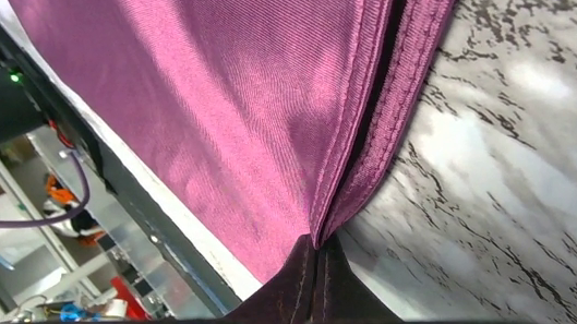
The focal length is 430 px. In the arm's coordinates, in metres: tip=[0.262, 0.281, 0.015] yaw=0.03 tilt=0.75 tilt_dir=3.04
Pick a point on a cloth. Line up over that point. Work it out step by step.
Cloth: at (254, 56)
Going straight down, the gripper lands at: (323, 244)
Offset right in the picture ≈ -0.016 m
Offset up in the picture ≈ 0.067 m
Picture right, in the arm's axes = (cos(yaw), sin(yaw)) = (cos(0.03), sin(0.03)) = (1.000, 0.030)
Picture up, in the arm's axes = (-sin(yaw), cos(yaw)) = (-0.030, 1.000)
Move = offset right × picture right + offset up × picture up = -0.016 × (1.000, 0.030) + 0.067 × (-0.030, 1.000) = (-0.018, 0.067) m
Goal = tip + move = (0.262, 0.281) + (-0.018, 0.067) = (0.244, 0.348) m
Distance to move = √((-0.018)² + 0.067²) = 0.069 m
Already lined up (within 0.02 m)? 0.069 ≥ 0.02, so no
